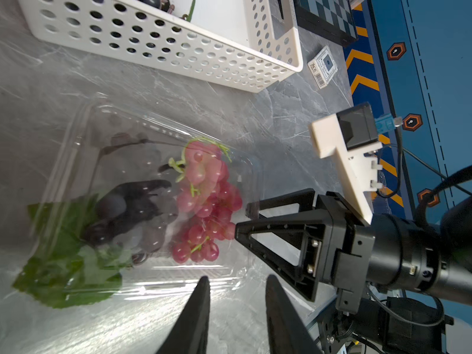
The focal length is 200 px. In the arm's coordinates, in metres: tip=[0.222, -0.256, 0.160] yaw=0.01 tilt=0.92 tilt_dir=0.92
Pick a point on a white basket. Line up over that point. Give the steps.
White basket: at (162, 42)
Where the gripper would land: (161, 254)
Offset right in the image: about -0.022 m
Offset up in the image: about 0.184 m
Image right, in the arm's axes = (cos(yaw), sin(yaw)) = (cos(0.01), sin(0.01)) = (1.000, 0.010)
Image up, in the arm's axes = (-sin(yaw), cos(yaw)) = (-0.010, 1.000)
Move = offset right * image right + offset up * image up = -0.022 * (1.000, 0.010) + 0.184 * (-0.010, 1.000) = (-0.024, 0.184) m
New position = tip + move = (0.222, -0.256) + (-0.024, 0.184) = (0.198, -0.072) m
Length of the move = sqrt((-0.024)^2 + 0.184^2) = 0.186 m
Lined up to begin with (within 0.02 m)? 0.186 >= 0.02, so no
